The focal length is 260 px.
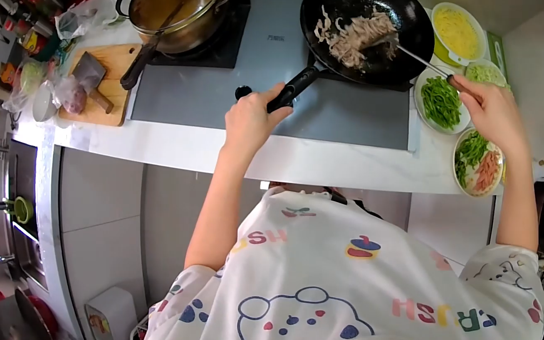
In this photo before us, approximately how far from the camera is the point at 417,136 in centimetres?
59.1

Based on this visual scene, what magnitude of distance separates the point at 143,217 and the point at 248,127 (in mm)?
1425

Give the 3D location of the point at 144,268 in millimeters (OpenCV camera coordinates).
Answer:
(-886, 664, 1482)

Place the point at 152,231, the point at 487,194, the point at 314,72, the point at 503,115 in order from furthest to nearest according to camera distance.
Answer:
the point at 152,231 → the point at 487,194 → the point at 314,72 → the point at 503,115

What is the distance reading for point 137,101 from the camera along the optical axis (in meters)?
0.646

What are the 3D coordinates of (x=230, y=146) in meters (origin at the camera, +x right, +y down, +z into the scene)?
(-0.066, -0.036, 0.394)

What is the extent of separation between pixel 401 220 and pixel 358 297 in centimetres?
136.2

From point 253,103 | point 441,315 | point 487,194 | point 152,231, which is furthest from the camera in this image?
point 152,231

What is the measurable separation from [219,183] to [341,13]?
1.645 ft

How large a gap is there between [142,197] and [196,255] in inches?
52.04

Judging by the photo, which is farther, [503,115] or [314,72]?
[314,72]

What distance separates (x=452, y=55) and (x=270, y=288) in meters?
0.699

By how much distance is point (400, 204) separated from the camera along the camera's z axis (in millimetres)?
1560

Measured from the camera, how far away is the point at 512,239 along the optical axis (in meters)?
0.257

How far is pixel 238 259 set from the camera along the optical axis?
28.4cm

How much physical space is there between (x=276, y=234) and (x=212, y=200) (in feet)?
0.424

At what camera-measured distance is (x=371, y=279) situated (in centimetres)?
24.3

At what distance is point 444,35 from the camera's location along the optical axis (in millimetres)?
541

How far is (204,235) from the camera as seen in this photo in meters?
0.394

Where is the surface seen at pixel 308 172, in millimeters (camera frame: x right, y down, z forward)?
(89, 6, 625)

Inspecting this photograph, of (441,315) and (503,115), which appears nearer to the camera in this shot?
(441,315)

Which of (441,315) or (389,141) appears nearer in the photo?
(441,315)

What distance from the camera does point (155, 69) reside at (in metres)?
0.641
